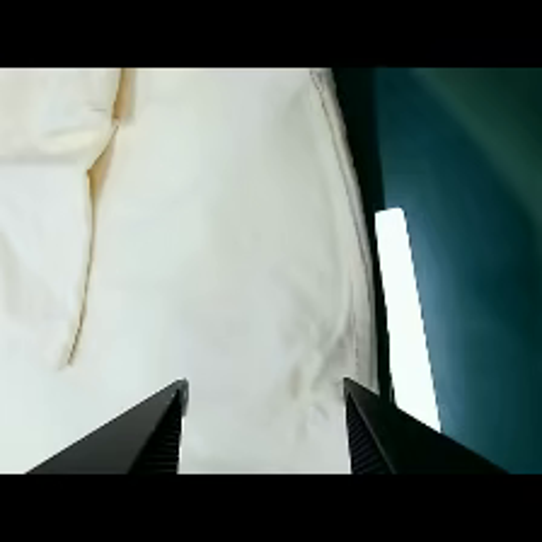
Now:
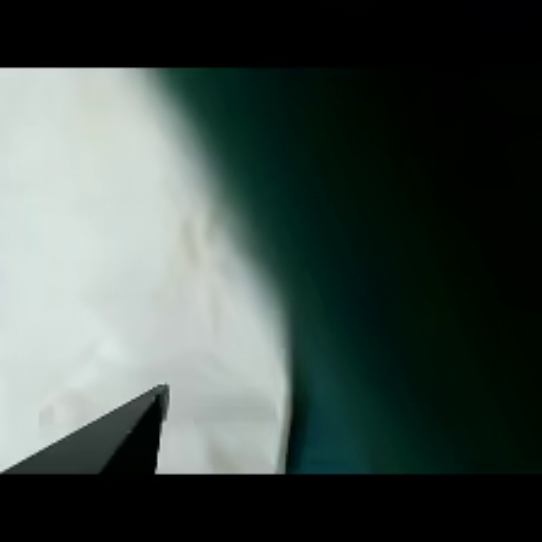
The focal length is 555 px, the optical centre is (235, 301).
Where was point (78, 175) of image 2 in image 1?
[189, 295]
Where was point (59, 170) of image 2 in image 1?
[170, 286]
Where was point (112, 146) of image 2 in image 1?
[227, 280]
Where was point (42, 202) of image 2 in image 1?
[147, 308]
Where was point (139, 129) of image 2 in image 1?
[256, 273]
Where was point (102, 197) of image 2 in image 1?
[208, 318]
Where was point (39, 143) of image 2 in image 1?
[157, 260]
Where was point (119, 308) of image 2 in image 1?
[204, 415]
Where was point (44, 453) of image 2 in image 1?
on the gripper
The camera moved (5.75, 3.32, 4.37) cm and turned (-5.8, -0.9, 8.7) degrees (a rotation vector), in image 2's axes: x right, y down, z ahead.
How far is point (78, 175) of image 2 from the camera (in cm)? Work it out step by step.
Same point in image 1: (189, 295)
Lens distortion: small
With the camera's turn undone = (189, 295) rotated by (5.8, 0.9, -8.7) degrees = (193, 245)
Shift in x = 193 - 78 = 115 px
Pixels from centre = 193 - 235 = -42 px
Depth = (focal length * move right - pixels from centre * move ahead) / shift = (555 * 5.75 - (-42) * 4.37) / 115 = (3191.25 - (-183.54)) / 115 = 3374.79 / 115 = 29.3 cm
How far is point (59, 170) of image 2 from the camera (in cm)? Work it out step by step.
Same point in image 1: (170, 286)
Lens distortion: small
With the camera's turn undone = (170, 286) rotated by (5.8, 0.9, -8.7) degrees = (173, 239)
Shift in x = 173 - 59 = 114 px
Pixels from centre = 173 - 235 = -62 px
Depth = (focal length * move right - pixels from centre * move ahead) / shift = (555 * 5.75 - (-62) * 4.37) / 114 = (3191.25 - (-270.94)) / 114 = 3462.19 / 114 = 30.4 cm
